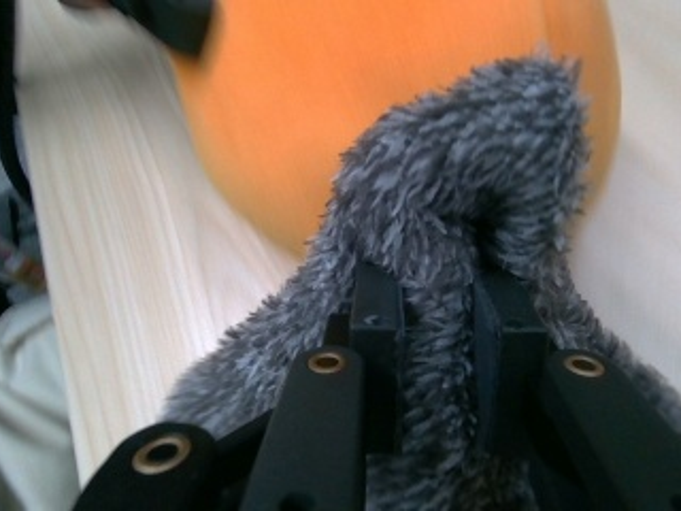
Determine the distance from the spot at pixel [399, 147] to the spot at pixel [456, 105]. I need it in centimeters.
1.3 cm

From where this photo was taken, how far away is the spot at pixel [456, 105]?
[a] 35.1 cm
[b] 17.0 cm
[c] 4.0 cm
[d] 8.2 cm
[d]

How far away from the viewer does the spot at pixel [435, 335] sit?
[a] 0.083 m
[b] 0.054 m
[a]

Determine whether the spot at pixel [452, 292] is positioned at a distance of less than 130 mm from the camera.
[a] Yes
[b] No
[a]

